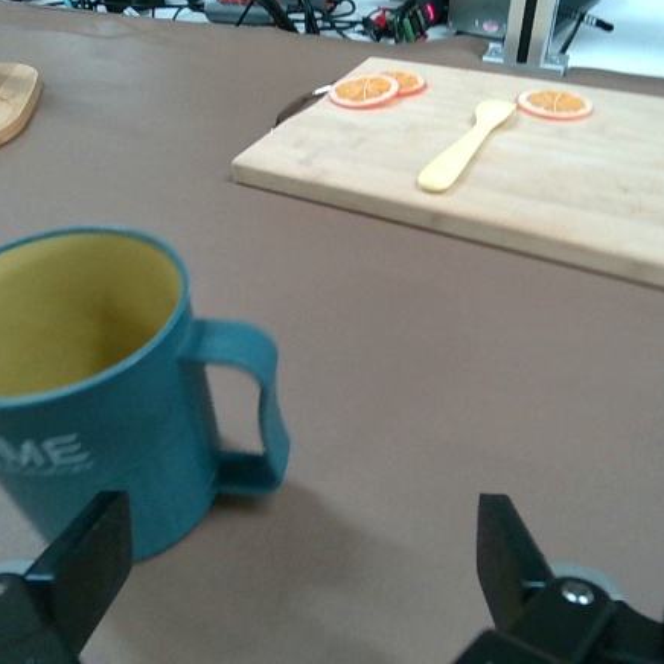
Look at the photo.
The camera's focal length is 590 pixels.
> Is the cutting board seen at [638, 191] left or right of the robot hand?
right
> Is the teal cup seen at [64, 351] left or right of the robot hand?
left
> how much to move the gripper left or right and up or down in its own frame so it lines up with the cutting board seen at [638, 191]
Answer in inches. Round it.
right: 8 in / up: 5 in
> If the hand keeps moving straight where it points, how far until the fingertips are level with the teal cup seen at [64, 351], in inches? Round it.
approximately 3 in
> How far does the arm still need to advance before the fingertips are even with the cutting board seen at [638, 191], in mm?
approximately 218 mm
